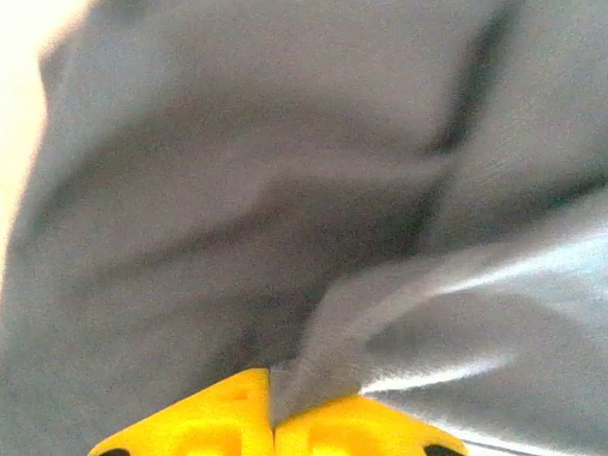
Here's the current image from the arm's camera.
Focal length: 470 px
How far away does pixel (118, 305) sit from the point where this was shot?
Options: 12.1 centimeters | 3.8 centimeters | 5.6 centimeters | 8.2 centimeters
12.1 centimeters
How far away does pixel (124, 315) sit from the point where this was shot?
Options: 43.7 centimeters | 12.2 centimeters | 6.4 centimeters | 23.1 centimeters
12.2 centimeters
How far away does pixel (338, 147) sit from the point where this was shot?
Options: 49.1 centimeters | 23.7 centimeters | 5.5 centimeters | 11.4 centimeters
11.4 centimeters
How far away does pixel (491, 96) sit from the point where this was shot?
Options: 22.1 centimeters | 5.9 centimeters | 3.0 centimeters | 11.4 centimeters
11.4 centimeters
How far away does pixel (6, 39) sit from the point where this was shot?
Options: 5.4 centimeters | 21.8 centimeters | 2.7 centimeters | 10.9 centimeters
10.9 centimeters
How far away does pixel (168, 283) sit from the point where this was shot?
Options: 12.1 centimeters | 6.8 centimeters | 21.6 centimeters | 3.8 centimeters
12.1 centimeters
